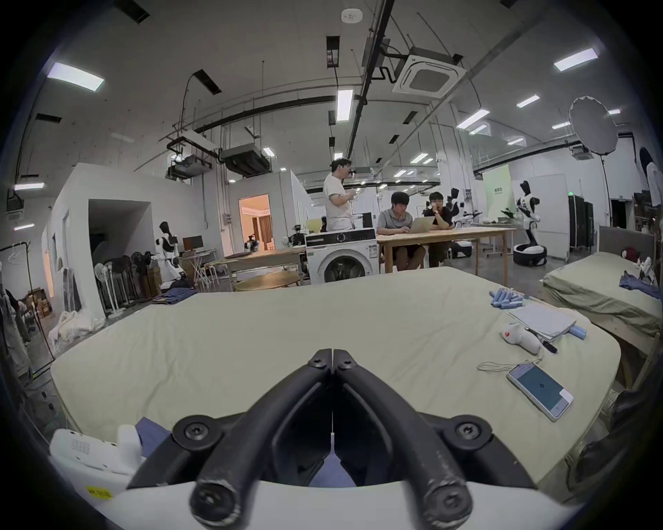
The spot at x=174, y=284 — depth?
approximately 297 cm

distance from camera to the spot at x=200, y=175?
approximately 521 cm

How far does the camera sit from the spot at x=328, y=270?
approximately 166 cm

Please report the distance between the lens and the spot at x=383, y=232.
approximately 230 cm

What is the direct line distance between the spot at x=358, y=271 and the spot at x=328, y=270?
approximately 25 cm

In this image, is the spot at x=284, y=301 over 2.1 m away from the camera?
no

